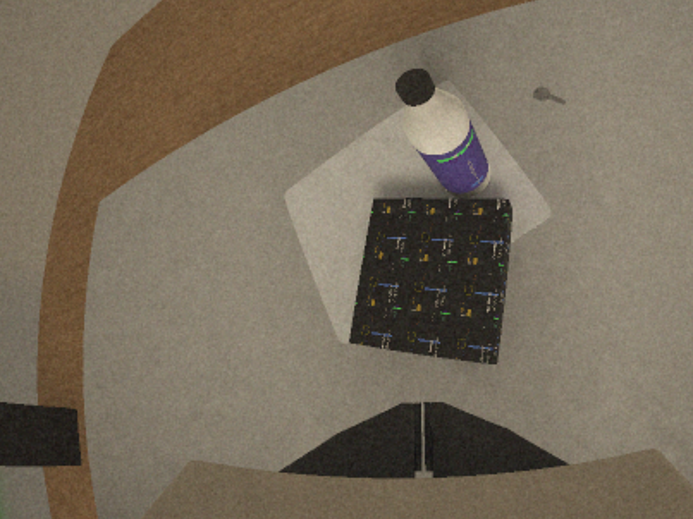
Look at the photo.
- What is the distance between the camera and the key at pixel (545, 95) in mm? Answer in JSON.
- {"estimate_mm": 407}
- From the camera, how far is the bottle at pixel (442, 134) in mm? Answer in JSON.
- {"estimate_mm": 321}
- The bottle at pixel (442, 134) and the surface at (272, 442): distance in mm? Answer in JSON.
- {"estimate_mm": 427}
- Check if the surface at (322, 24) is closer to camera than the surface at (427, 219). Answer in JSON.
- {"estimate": false}
